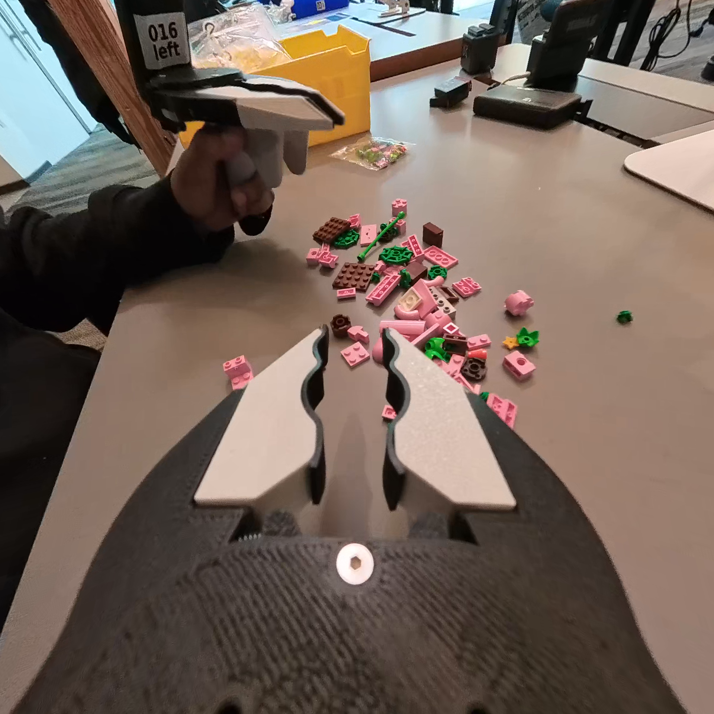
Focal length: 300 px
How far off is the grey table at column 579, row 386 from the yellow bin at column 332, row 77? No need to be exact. about 50 centimetres
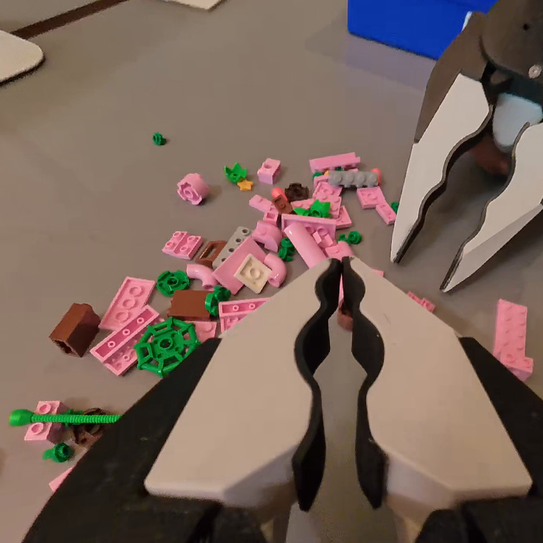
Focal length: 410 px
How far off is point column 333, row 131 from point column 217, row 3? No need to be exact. about 24 centimetres
